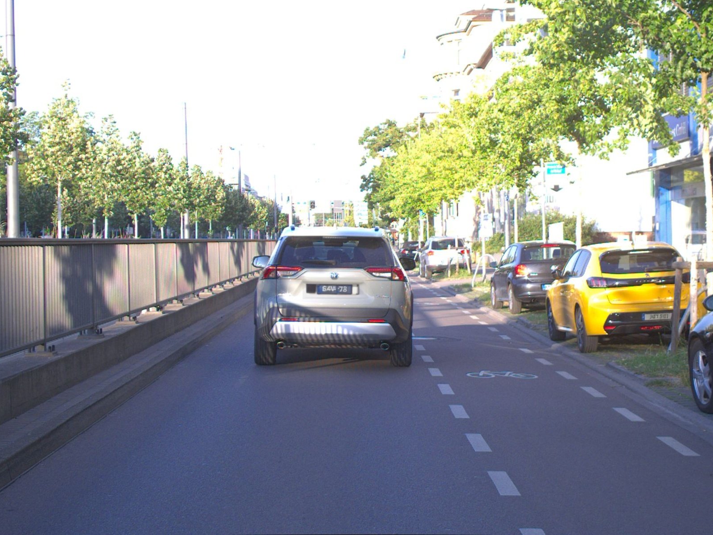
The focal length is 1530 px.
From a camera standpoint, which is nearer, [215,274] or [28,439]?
[28,439]

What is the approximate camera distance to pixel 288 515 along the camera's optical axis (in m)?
8.53

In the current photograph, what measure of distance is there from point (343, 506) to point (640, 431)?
4.55 metres

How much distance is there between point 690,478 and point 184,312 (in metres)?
11.9

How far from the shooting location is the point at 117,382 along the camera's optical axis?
1430cm

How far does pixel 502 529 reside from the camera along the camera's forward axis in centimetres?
813

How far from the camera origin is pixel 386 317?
16.8 m

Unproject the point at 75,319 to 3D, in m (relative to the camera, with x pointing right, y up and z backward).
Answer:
(-2.59, -0.48, -14.08)

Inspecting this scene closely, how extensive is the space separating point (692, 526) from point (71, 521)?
3.35 m

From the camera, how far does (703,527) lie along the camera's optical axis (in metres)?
8.28

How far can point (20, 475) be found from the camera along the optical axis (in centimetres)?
926

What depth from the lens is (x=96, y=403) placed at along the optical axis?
12543 millimetres

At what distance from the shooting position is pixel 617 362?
62.8ft

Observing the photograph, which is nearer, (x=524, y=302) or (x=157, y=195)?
(x=524, y=302)

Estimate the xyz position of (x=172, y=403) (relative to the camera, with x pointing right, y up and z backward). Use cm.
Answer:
(-167, -122, -1386)

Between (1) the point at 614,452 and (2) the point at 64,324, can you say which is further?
(2) the point at 64,324

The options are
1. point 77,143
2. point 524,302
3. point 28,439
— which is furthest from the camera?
point 77,143

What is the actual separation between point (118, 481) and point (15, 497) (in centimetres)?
87

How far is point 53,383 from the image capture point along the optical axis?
12.1 metres

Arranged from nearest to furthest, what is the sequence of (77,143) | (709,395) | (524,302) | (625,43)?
(709,395) < (625,43) < (524,302) < (77,143)

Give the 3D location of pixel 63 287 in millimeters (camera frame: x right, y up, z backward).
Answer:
(-2603, -174, -13558)

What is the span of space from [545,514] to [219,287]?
19672 mm

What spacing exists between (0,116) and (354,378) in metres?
26.1
